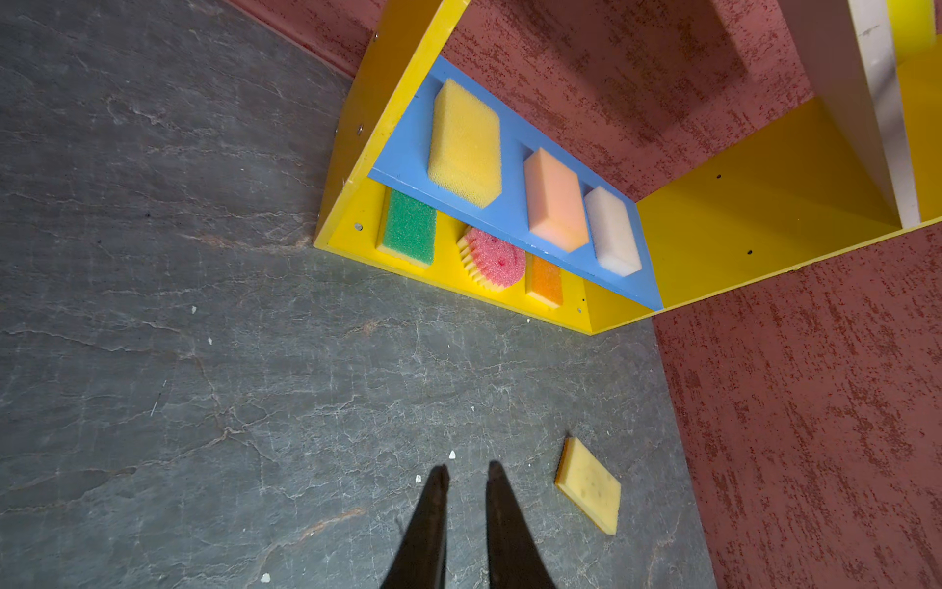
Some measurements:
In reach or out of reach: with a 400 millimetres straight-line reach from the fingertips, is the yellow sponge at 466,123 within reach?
yes
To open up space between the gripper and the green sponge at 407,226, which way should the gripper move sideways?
right
